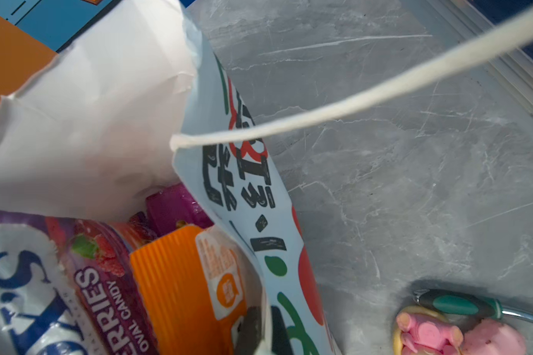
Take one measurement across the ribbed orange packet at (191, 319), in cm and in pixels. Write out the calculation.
True size ≈ 3.1 cm
Edge pixels: (154, 331), (246, 303)
Apparent size = √((246 - 154)² + (331 - 303)²) = 96 px
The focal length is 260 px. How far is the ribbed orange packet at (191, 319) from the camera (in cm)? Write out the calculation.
Depth = focal length · true size / apparent size = 260 · 3.1 / 96 = 8.4 cm
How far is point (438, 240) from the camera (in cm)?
26.4
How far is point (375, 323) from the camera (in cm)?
26.7
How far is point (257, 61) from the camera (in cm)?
41.0
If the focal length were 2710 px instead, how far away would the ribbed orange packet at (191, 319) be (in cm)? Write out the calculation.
Depth = focal length · true size / apparent size = 2710 · 3.1 / 96 = 87.5 cm
